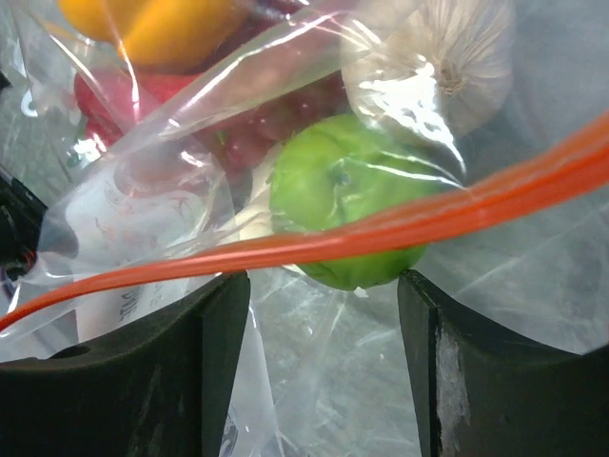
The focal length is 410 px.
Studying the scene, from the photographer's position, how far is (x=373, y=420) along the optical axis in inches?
9.31

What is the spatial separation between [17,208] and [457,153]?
0.396m

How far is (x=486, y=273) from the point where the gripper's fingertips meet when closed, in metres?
0.078

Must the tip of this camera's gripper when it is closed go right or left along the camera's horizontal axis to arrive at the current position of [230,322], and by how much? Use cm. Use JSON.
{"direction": "left", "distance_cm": 2.9}

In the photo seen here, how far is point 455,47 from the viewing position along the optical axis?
155 millimetres

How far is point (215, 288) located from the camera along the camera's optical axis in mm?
121

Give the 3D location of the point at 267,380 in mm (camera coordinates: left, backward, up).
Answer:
(24, -280, -102)

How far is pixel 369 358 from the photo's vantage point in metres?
0.226

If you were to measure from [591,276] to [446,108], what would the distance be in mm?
87

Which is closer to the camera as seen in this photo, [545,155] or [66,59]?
[545,155]

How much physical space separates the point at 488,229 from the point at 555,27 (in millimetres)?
79

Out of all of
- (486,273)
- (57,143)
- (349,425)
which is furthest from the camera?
(57,143)

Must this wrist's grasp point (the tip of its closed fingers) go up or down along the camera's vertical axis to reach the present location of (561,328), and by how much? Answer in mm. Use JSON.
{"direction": "down", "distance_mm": 24}

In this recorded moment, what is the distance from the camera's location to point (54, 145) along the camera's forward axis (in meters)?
0.351

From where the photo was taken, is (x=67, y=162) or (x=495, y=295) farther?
(x=67, y=162)

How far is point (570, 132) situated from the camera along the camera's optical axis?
0.143 metres

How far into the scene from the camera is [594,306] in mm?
153

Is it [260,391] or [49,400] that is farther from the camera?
[260,391]

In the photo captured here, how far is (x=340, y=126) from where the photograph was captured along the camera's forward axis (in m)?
0.133

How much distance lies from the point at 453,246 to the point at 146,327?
0.441 ft

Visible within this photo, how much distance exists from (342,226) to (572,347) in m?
0.118

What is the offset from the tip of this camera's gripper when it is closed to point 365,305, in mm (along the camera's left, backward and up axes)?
(-26, -68, -22)

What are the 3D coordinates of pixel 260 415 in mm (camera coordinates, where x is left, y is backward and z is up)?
(31, -296, -133)

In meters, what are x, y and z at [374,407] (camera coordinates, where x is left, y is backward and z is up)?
(-0.040, -0.233, -0.102)

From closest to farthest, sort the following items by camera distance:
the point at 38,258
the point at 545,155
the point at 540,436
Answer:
the point at 540,436
the point at 545,155
the point at 38,258

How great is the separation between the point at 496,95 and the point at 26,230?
409 millimetres

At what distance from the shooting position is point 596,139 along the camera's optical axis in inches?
5.41
